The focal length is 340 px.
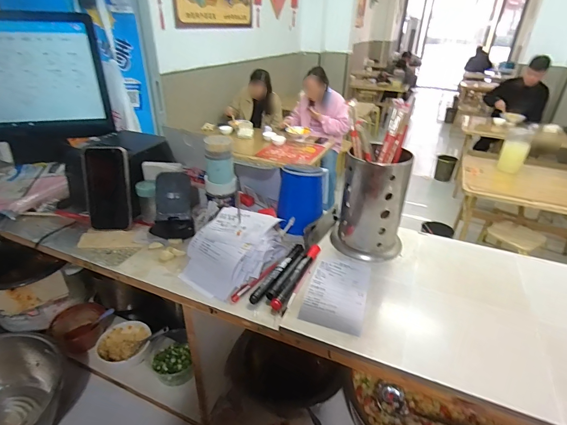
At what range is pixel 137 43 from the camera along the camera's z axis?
1.238 m

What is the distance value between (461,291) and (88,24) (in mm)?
802

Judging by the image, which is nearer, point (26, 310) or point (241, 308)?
point (241, 308)

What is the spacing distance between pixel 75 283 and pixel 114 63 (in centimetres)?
81.8

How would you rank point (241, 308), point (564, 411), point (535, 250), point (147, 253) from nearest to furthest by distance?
point (564, 411), point (241, 308), point (147, 253), point (535, 250)

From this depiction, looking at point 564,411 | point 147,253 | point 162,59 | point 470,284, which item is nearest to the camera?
point 564,411

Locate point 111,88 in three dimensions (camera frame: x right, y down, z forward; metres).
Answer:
(-0.619, -0.444, 1.218)

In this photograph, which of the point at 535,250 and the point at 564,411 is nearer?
the point at 564,411

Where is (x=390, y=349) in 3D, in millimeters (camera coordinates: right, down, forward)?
(126, 161, 398)

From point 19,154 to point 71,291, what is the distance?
0.349 metres

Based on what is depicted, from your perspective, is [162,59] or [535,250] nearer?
[535,250]

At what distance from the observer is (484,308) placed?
1.522 ft

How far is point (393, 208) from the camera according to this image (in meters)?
0.524

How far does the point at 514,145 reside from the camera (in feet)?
7.620

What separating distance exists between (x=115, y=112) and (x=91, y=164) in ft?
2.528

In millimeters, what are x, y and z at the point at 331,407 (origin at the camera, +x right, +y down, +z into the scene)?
(93, 377, 655)

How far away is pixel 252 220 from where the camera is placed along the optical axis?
1.718 ft

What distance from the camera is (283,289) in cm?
48.2

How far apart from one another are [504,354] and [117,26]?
141.7cm

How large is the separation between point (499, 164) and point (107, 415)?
8.831 ft

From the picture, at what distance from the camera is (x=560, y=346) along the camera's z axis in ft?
1.318

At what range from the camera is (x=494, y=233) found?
2.510 meters

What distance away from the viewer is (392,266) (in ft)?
1.769
